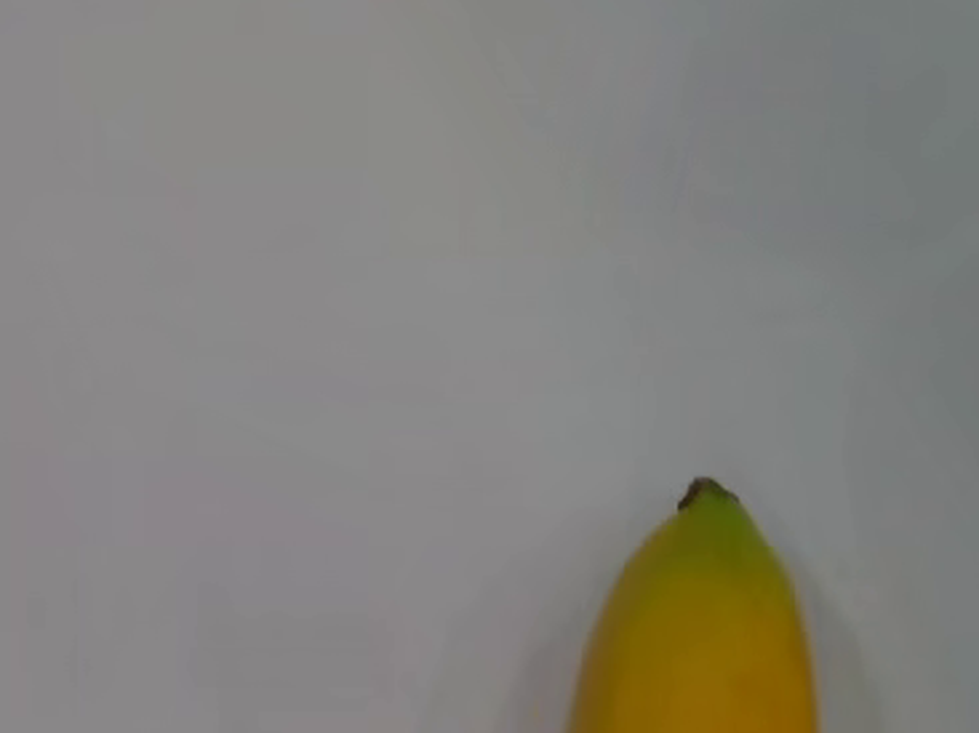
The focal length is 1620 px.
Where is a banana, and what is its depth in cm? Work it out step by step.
Position in the image: (697, 707)
Edges: (593, 639), (804, 639)
Span in the image = 804 - 593 = 211 px
Real span ≈ 3.2 cm
Depth = focal length * real span / span in the image = 1620 * 3.2 / 211 = 24.6 cm
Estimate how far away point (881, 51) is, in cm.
37.5
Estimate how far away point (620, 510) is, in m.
0.290
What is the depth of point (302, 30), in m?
0.390
